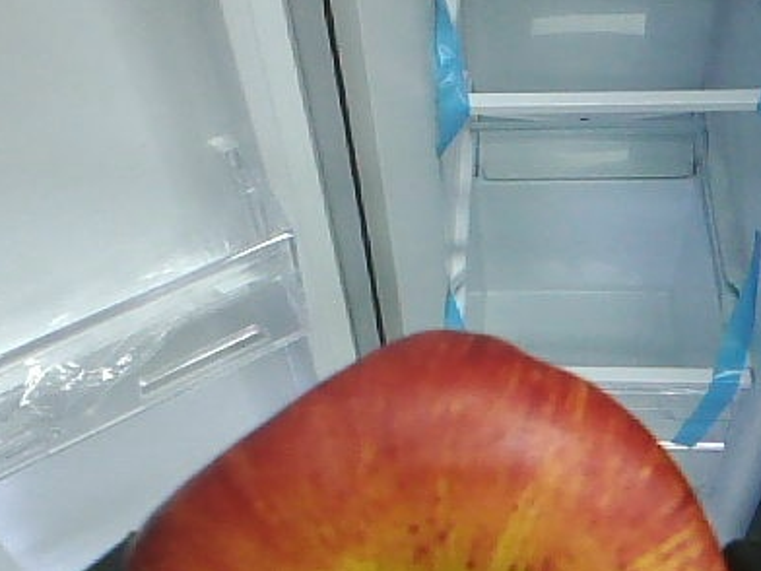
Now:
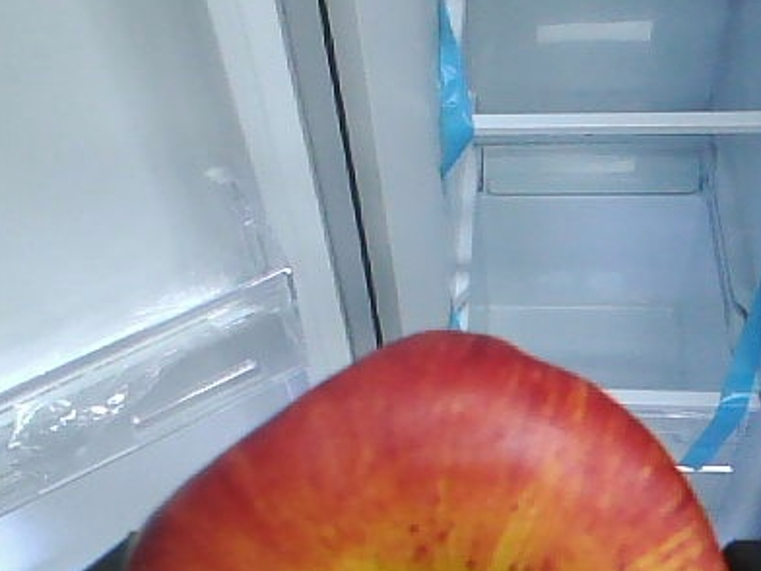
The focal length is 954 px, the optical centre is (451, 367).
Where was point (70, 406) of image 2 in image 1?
[79, 368]
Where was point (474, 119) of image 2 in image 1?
[470, 98]
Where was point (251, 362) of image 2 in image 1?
[254, 327]
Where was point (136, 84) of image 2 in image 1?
[142, 54]
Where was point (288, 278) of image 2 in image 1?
[290, 243]
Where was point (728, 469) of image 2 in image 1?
[721, 446]
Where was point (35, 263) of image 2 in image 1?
[44, 229]
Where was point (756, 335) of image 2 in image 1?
[747, 313]
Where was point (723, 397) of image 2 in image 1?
[715, 374]
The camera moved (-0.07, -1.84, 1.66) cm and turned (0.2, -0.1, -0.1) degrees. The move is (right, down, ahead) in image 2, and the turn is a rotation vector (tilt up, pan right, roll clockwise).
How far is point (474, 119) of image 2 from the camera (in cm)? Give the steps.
In image 1: (470, 98)
Lens distortion: small
Corrected for the turn = (470, 98) rotated by (-0.2, 0.1, 0.1) degrees = (472, 102)
Shift in y = 102 - 119 = -17 px
Pixels from centre = 102 - 367 = -265 px
Depth = (focal length * move down - pixels from centre * move ahead) / shift = (954 * (-1.84) - (-265) * 1.66) / (-17) = (-1755.36 - (-439.9)) / (-17) = -1315.46 / (-17) = 77.4 cm
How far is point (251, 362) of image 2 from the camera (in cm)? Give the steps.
In image 1: (254, 327)
Lens distortion: small
Corrected for the turn = (254, 327) rotated by (-0.2, 0.1, 0.1) degrees = (256, 330)
Shift in y = 330 - 362 = -32 px
Pixels from centre = 330 - 367 = -37 px
Depth = (focal length * move down - pixels from centre * move ahead) / shift = (954 * (-1.84) - (-37) * 1.66) / (-32) = (-1755.36 - (-61.42)) / (-32) = -1693.94 / (-32) = 52.9 cm
